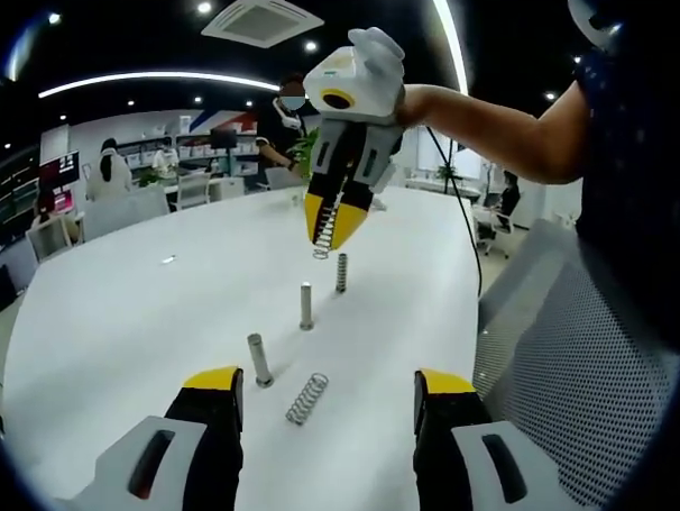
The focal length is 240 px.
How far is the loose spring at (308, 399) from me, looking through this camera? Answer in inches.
6.9

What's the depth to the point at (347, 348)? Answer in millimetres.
243

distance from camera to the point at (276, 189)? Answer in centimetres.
142.9

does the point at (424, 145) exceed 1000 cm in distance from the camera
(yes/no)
No

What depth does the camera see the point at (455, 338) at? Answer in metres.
0.256

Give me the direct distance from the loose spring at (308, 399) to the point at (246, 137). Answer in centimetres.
494.5

